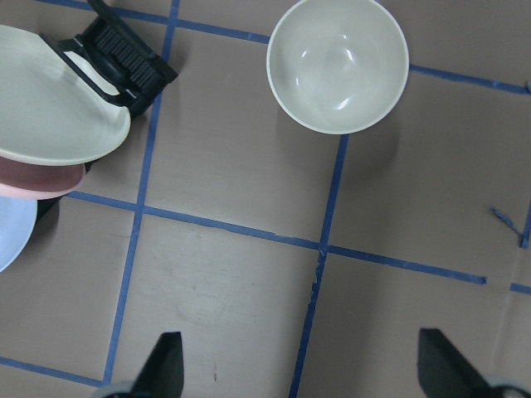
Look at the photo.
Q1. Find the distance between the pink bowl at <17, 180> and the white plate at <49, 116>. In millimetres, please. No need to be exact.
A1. 104

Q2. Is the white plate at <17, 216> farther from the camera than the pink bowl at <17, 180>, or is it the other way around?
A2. white plate

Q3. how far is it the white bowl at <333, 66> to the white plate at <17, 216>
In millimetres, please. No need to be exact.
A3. 429

